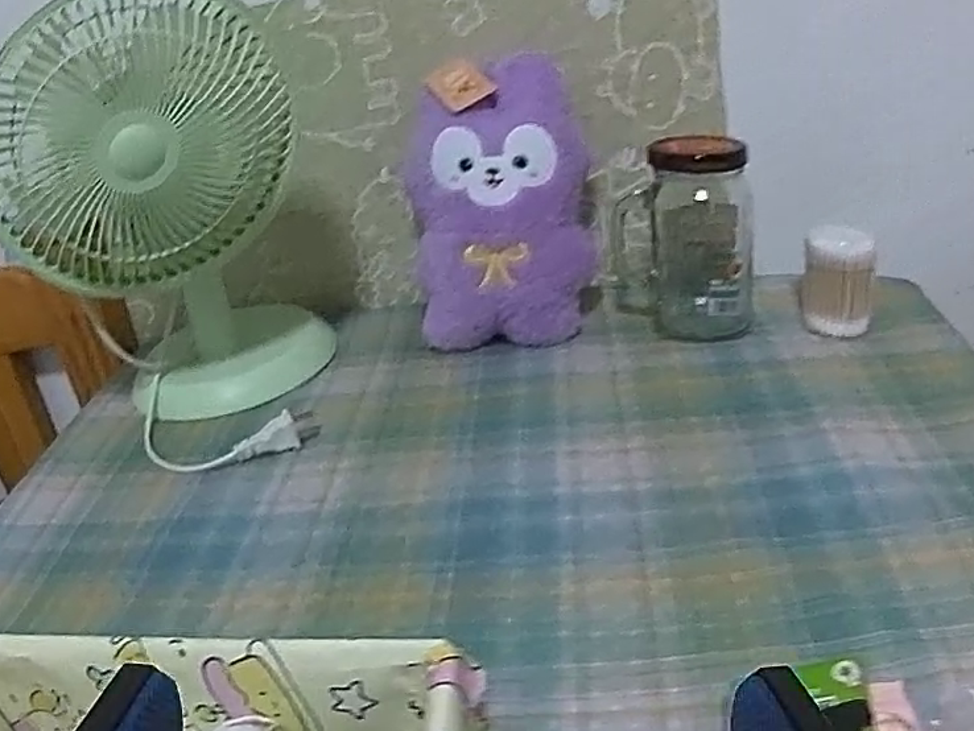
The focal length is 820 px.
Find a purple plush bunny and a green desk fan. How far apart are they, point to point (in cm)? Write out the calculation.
Purple plush bunny: at (494, 180), depth ≈ 55.5 cm
Green desk fan: at (133, 114), depth ≈ 42.7 cm
Gap across the image ≈ 21.9 cm
Depth gap = 55.5 − 42.7 = 12.8 cm
Distance = √(gap across the image² + depth gap²) = √(21.9² + 12.8²) = 25.4 cm
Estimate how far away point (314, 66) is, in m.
0.60
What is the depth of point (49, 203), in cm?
44.6
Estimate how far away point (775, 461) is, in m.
0.44
